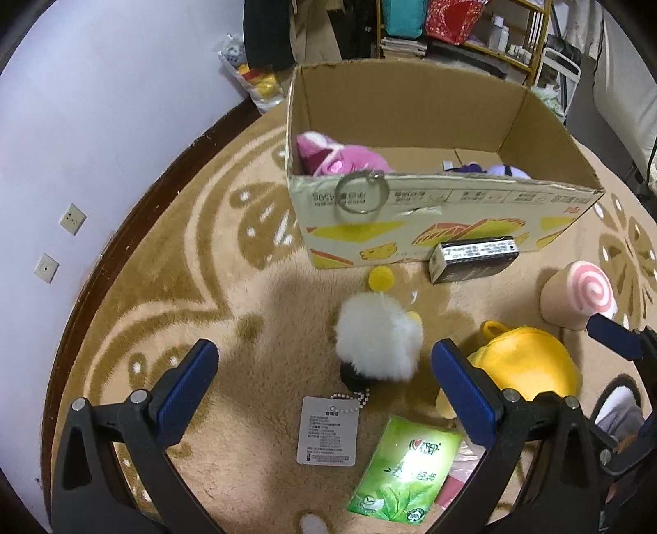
What's farther from the viewpoint: the purple plush located at (504, 169) or the white fluffy plush located at (375, 336)? Return JSON. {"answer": "purple plush"}
Of the green tissue pack located at (404, 473) and the spot at (215, 441), which has the smaller depth? Return JSON. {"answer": "green tissue pack located at (404, 473)"}
nearer the camera? the cardboard box located at (431, 214) or the spot at (378, 99)
Return JSON. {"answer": "cardboard box located at (431, 214)"}
The pink plush located at (328, 156) vs the spot at (199, 374), which is nearer the lens? Return JSON. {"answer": "spot at (199, 374)"}
